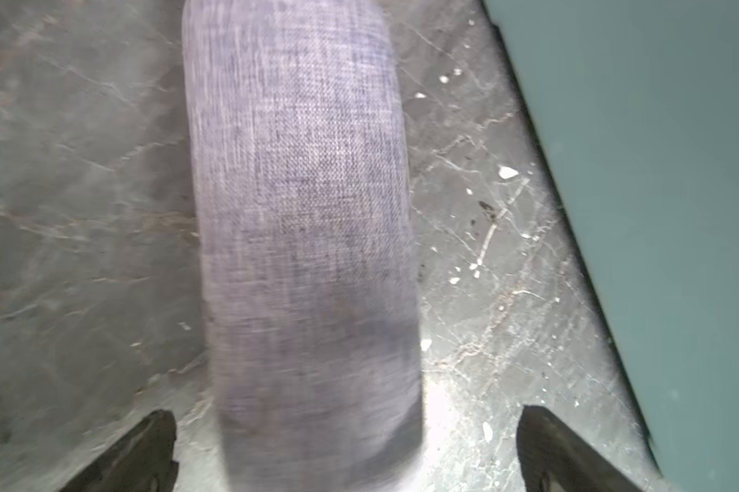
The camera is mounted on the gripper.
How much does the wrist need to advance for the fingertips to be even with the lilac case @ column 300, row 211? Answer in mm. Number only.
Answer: 21
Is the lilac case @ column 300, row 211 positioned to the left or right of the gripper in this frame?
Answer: left
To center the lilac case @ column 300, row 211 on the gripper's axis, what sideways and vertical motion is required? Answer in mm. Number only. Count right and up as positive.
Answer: -12, 50
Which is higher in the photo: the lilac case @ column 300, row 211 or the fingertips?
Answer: the lilac case @ column 300, row 211
